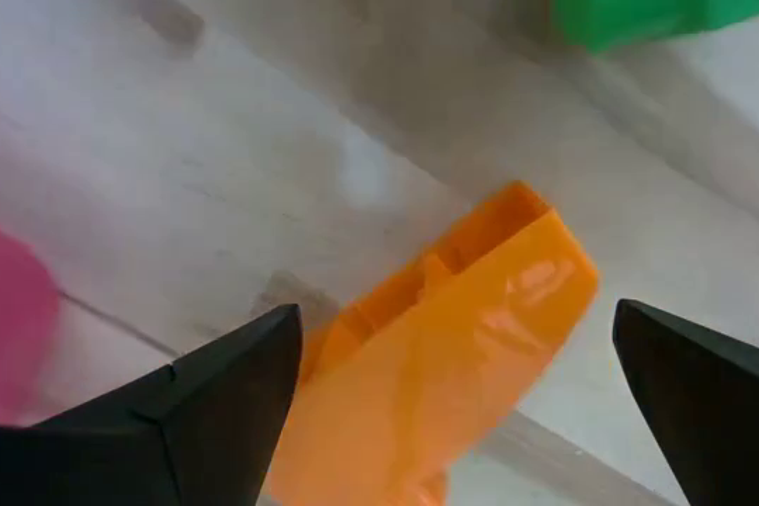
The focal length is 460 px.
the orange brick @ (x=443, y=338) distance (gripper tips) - 0.8 centimeters
